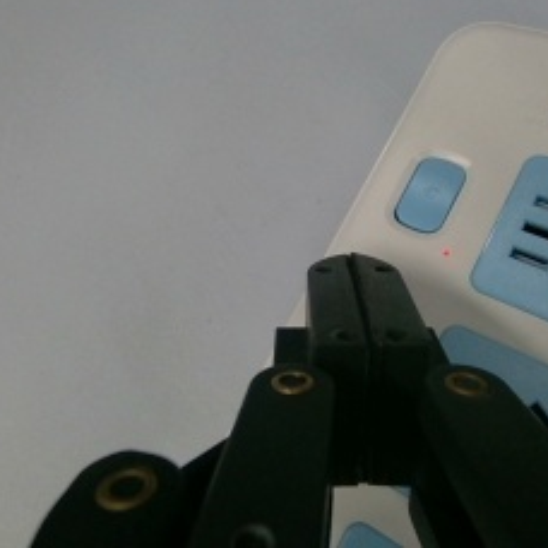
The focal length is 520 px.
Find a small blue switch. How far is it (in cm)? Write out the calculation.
Position in the image: (429, 195)
Opposite edges: (410, 185), (451, 205)
Apparent span = √((451 − 410)² + (205 − 185)²) = 46 px
Actual span ≈ 1.0 cm
Distance from the camera = focal length × actual span / apparent span = 520 × 1.0 / 46 = 11.3 cm
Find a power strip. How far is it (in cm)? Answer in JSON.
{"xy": [544, 205], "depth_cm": 11.0}
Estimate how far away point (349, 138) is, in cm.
16.2
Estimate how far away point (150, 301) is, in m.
0.164
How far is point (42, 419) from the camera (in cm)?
16.1
